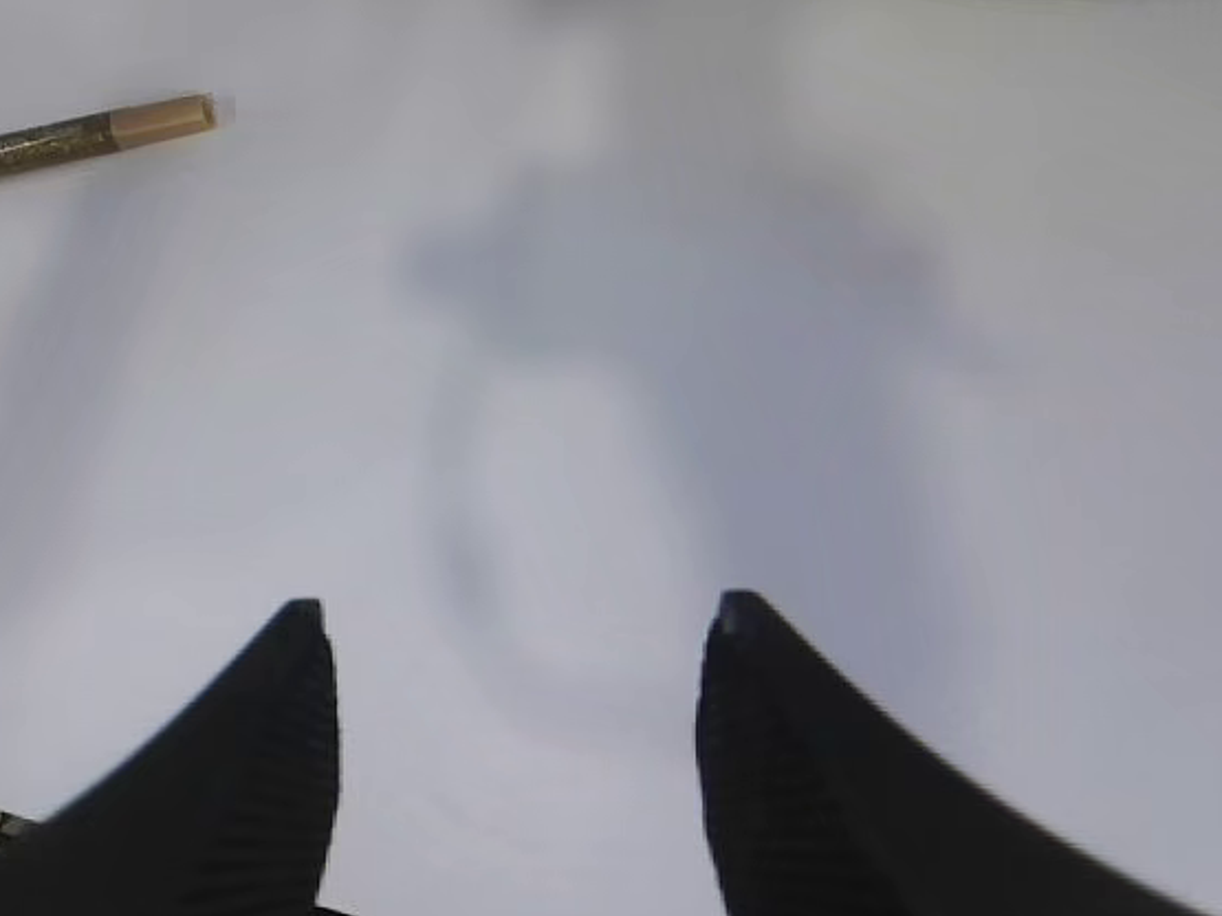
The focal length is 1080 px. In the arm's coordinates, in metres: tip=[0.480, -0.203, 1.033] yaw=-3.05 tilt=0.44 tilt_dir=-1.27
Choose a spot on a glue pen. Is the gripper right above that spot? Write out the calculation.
Glue pen: pixel (34, 148)
Where the gripper would land: (567, 474)
Gap right in the picture ≈ -0.181 m
Gap up in the picture ≈ 0.113 m
Picture right, in the arm's axes = (cos(yaw), sin(yaw)) = (cos(-3.05), sin(-3.05)) = (-0.996, -0.091)
Picture up, in the arm's axes = (-sin(yaw), cos(yaw)) = (0.091, -0.996)
Move = gap right × picture right + gap up × picture up = -0.181 × (-0.996, -0.091) + 0.113 × (0.091, -0.996) = (0.191, -0.096) m
New position = tip + move = (0.480, -0.203) + (0.191, -0.096) = (0.671, -0.299) m
Length of the move = √(0.191² + (-0.096)²) = 0.214 m
Lined up (within 0.02 m)? 0.214 ≥ 0.02, so no
